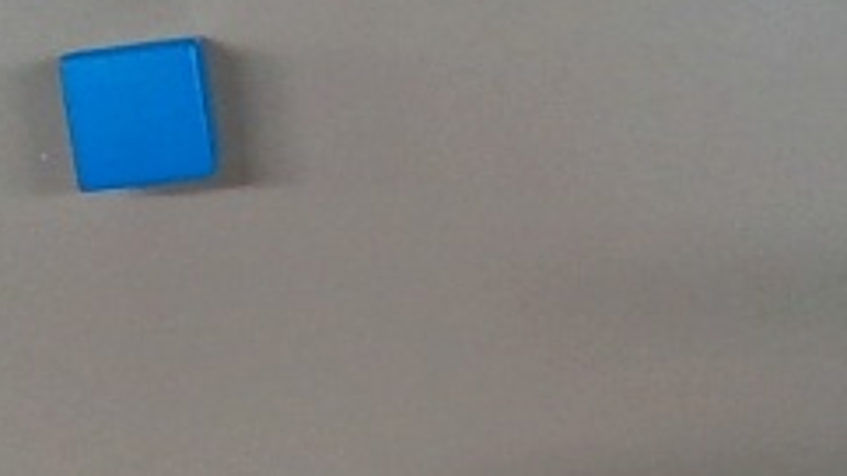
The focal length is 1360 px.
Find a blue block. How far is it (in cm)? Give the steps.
Pixel: (141, 113)
Endpoints: (66, 125), (209, 106)
Apparent span = √((209 − 66)² + (125 − 106)²) = 144 px
Physical span ≈ 5.2 cm
Depth = focal length × physical span ÷ apparent span = 1360 × 5.2 ÷ 144 = 49.1 cm
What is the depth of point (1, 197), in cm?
54.0
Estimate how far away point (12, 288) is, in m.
0.550
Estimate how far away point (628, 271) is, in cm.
55.0
